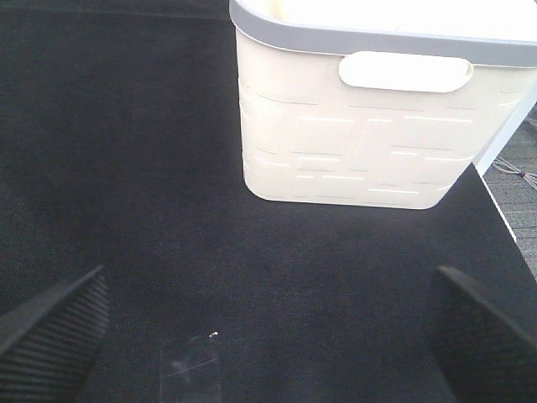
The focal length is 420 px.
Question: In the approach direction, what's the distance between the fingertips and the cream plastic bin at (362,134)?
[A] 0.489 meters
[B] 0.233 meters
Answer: B

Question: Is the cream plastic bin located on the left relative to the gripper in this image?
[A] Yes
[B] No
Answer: B

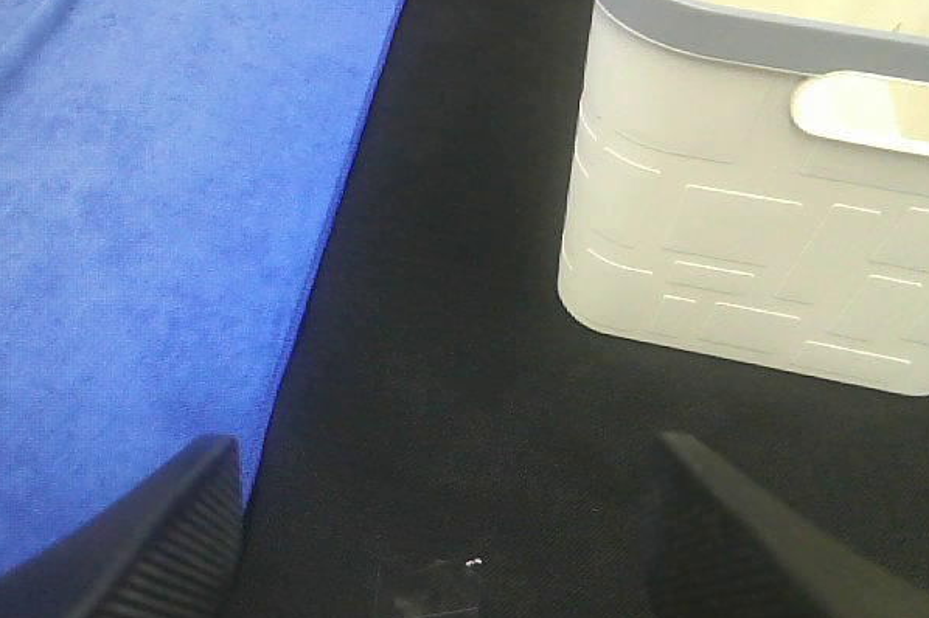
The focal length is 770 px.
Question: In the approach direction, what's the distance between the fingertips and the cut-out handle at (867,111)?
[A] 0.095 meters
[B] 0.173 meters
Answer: B

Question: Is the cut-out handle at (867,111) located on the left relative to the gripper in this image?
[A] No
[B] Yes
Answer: A

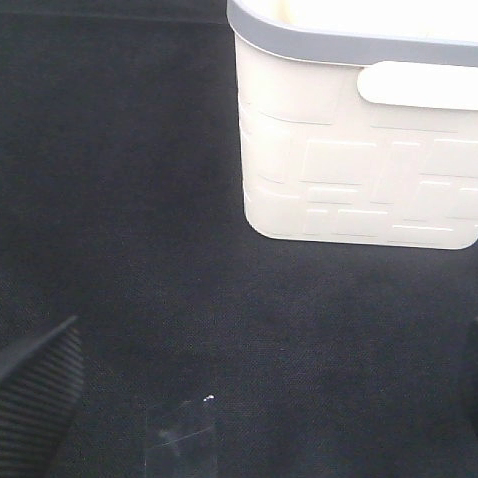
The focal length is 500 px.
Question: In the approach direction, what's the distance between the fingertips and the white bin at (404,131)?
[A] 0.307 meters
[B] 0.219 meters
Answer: B

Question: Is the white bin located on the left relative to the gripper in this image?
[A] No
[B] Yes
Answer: A

